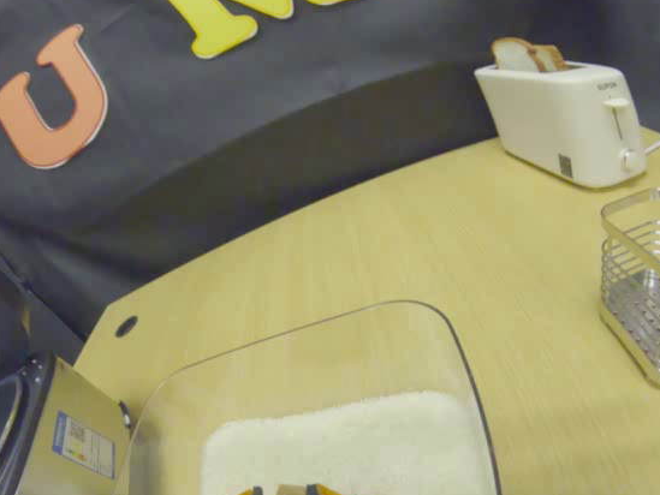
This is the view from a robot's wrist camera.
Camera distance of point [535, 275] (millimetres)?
About 335 millimetres
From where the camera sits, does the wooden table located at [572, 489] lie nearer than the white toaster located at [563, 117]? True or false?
True
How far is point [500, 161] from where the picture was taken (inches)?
About 22.5 inches
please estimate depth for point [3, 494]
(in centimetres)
About 14.8 centimetres
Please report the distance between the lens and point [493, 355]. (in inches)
About 10.9 inches
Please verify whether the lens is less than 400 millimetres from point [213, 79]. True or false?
False
